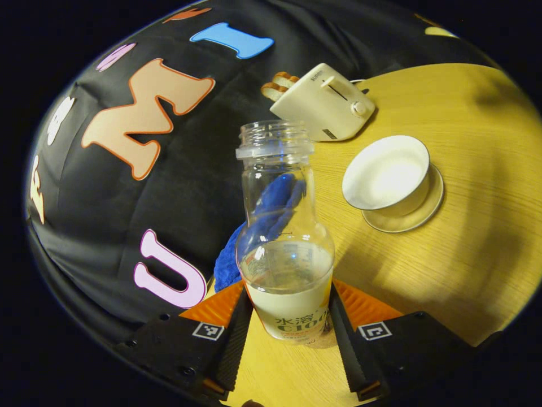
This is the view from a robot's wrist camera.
What depth would a depth sensor at the camera report for pixel (170, 281) in m? Answer in JSON.

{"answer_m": 0.505}

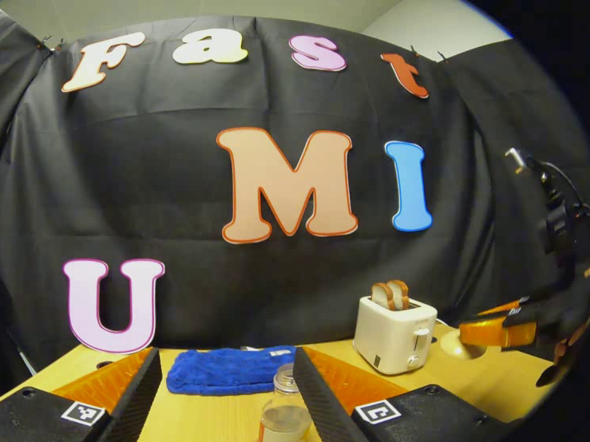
What depth would a depth sensor at the camera report for pixel (189, 398) in m? Answer in JSON.

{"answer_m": 0.323}

